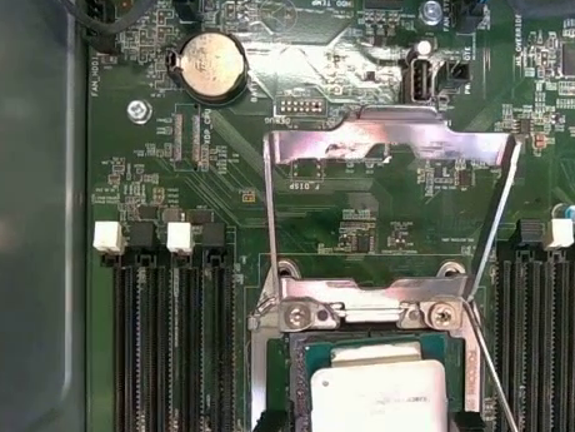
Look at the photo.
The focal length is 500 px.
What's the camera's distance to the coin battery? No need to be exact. 6 inches
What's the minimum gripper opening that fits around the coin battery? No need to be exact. 1 inch
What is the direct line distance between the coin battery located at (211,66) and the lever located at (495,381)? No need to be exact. 5 inches
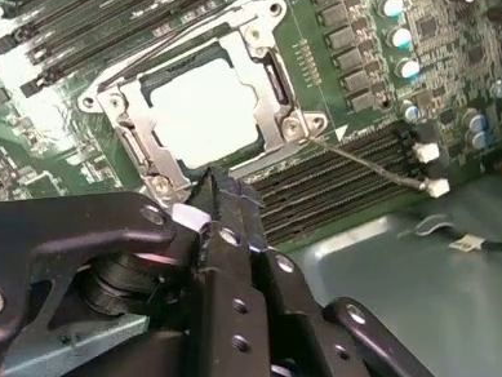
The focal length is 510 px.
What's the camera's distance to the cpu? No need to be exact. 9 inches
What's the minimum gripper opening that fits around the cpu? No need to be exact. 2 inches
